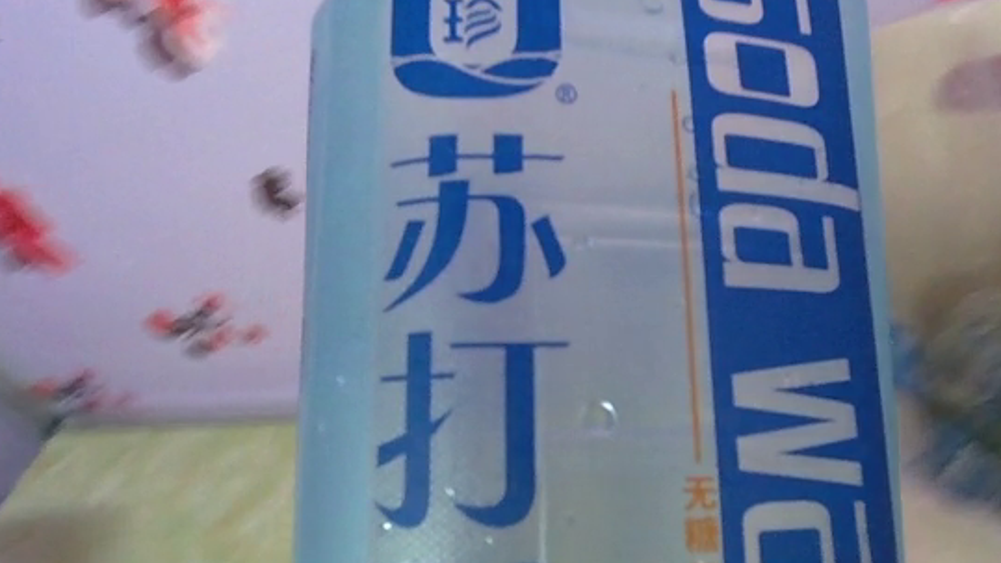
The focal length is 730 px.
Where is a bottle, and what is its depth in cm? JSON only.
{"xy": [600, 511], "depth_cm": 6.0}
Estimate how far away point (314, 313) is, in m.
0.066
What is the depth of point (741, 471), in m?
0.063
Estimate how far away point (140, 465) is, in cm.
70.2
